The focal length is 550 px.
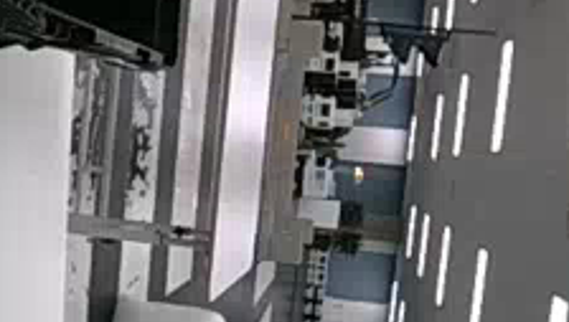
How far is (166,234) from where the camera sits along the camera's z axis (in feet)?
5.152

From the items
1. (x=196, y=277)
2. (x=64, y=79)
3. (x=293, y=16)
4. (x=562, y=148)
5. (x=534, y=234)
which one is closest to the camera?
(x=64, y=79)

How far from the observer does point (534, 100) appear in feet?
17.847

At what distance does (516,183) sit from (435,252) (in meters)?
3.960

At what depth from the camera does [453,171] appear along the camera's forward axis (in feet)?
29.165

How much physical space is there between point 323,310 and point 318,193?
3.795 m

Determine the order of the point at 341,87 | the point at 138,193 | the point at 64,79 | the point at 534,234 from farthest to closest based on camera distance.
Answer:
the point at 341,87
the point at 534,234
the point at 138,193
the point at 64,79

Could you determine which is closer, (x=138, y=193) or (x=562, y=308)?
(x=138, y=193)

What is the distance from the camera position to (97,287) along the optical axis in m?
2.384

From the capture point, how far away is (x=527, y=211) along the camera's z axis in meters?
5.256

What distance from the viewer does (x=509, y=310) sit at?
5357mm

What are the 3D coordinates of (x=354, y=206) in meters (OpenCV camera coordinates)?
(1.524, 1.029, 12.287)

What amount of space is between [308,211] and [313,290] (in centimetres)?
273.4

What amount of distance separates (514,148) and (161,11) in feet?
19.622

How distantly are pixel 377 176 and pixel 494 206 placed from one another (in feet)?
18.921

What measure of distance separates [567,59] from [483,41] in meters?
3.343

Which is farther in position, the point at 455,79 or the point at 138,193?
the point at 455,79

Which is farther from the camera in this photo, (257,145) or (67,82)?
(257,145)

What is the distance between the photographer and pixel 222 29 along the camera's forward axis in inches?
161.53

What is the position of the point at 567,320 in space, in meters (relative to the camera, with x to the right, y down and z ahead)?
(2.024, 1.153, 3.983)

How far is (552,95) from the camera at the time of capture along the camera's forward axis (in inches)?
196.63

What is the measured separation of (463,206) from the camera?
26.266 ft

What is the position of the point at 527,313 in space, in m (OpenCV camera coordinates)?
(2.101, 1.332, 4.821)
